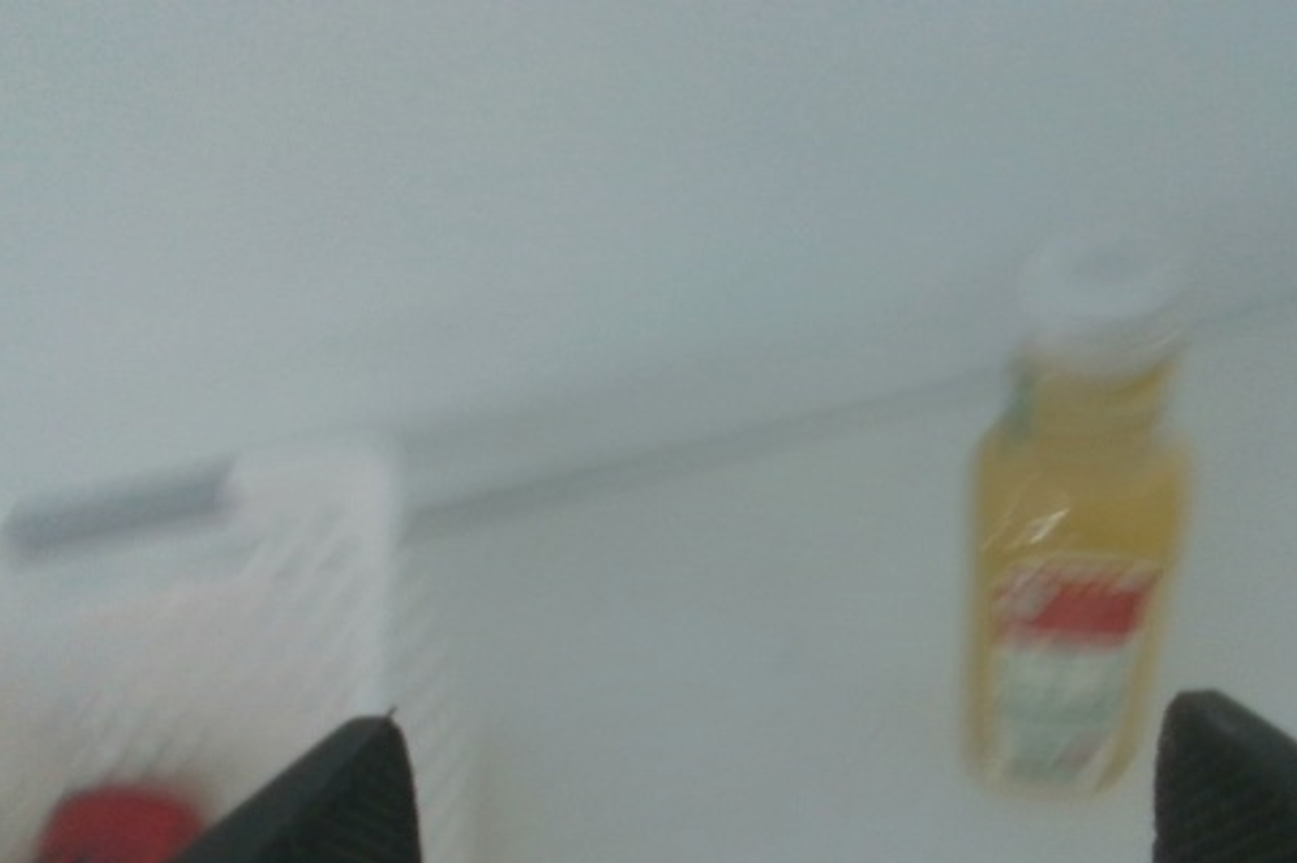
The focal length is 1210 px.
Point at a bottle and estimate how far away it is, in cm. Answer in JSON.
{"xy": [1078, 467], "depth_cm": 32.3}
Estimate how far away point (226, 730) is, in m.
0.466
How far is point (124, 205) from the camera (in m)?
0.438
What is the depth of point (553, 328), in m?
0.524
